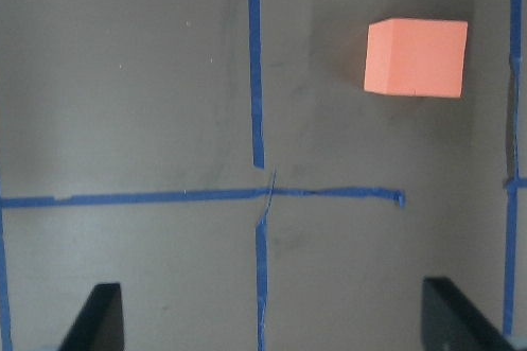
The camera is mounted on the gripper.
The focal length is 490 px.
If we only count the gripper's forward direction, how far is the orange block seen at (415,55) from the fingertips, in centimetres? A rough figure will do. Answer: Estimated 24 cm.
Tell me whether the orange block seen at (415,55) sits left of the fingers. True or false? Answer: False.
